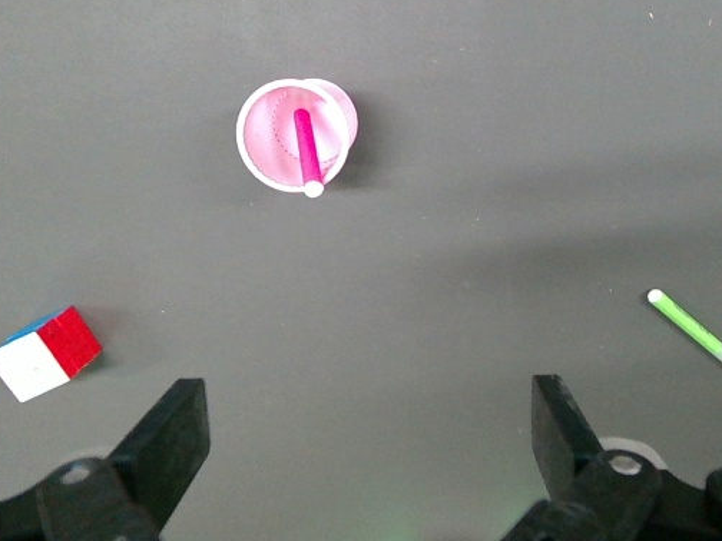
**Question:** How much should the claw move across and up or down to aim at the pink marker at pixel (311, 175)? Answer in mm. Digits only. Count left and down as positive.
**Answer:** 65, -60

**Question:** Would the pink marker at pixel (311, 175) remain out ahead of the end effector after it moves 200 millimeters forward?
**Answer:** yes

